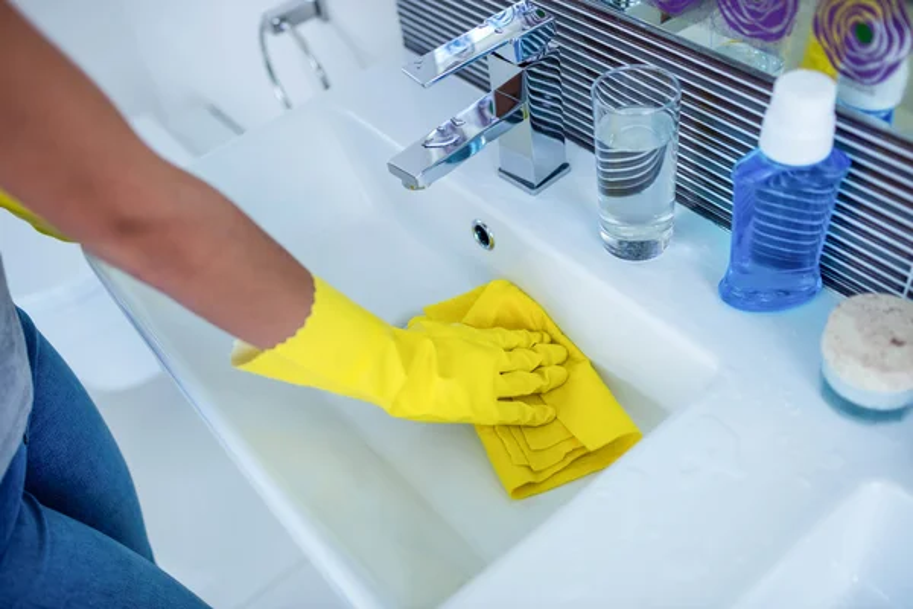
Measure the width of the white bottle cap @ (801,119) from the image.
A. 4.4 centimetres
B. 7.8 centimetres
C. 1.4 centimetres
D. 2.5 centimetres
A. 4.4 centimetres
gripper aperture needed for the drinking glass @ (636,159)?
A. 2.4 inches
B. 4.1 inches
A. 2.4 inches
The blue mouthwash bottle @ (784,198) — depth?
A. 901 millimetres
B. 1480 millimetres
A. 901 millimetres
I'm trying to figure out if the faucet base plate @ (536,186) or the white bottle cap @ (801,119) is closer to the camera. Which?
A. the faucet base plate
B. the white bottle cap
B. the white bottle cap
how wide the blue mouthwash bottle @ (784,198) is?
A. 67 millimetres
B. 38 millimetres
A. 67 millimetres
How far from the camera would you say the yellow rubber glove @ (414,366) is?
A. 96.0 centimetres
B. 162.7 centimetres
A. 96.0 centimetres
